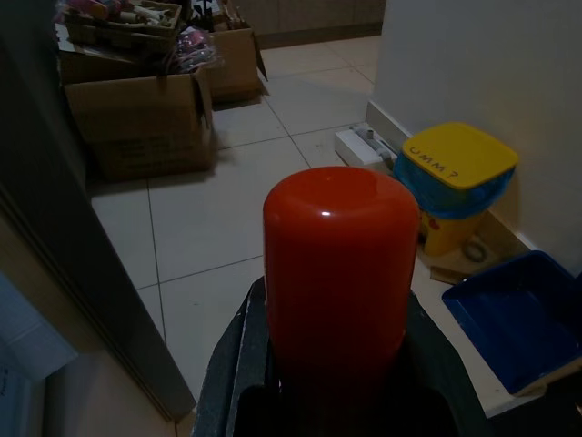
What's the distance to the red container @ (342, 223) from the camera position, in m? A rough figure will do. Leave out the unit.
0.06
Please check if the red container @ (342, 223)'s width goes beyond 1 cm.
Yep
